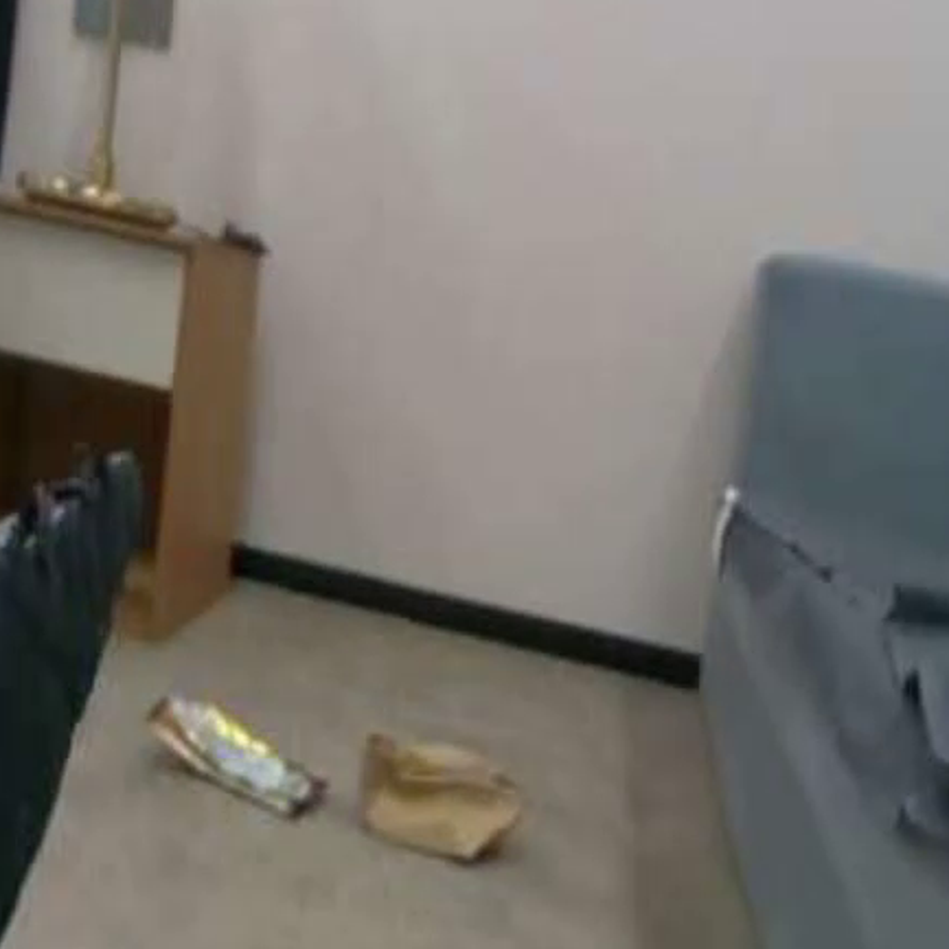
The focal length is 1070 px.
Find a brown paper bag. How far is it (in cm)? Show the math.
Pixel: (441, 798)
Edges: (361, 779), (519, 818)
Size in pixels = √((519 − 361)² + (818 − 779)²) = 163 px
Actual size ≈ 17.6 cm
Distance from the camera = focal length × actual size / size in pixels = 1070 × 17.6 / 163 = 115.5 cm
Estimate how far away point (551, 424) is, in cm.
185.7
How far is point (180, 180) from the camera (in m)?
1.875
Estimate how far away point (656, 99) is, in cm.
180.4
